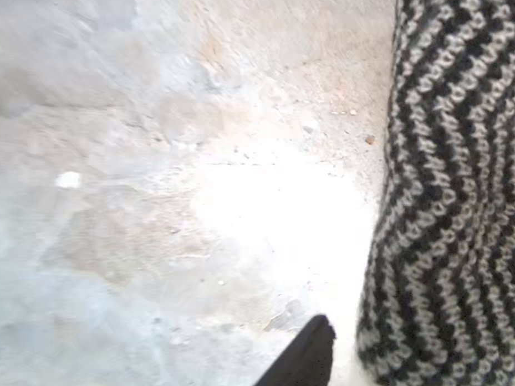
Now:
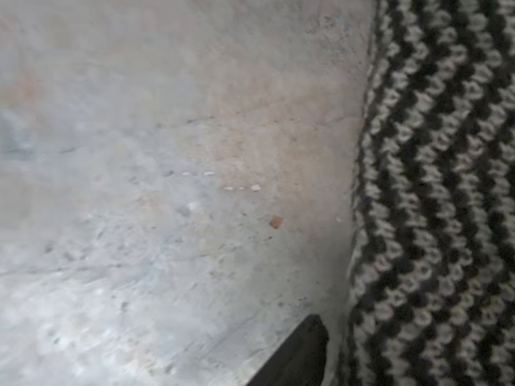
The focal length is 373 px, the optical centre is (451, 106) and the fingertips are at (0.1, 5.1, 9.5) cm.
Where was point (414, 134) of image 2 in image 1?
[434, 86]
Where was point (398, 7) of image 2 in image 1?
out of view
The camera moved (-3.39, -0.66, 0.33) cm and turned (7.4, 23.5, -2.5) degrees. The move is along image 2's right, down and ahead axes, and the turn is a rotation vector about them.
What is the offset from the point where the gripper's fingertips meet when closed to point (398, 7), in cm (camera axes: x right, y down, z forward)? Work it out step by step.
In image 1: out of view, so can't triangulate
Estimated depth ≈ 10.1 cm
Right of the camera ≈ -1.4 cm
Down from the camera ≈ -2.5 cm
From the fingertips = (right, down, depth) - fingertips = (-1.4, -2.5, 10.1) - (0.1, 5.1, 9.5) = (-1.5, -7.6, 0.6) cm
Between the fingers? no
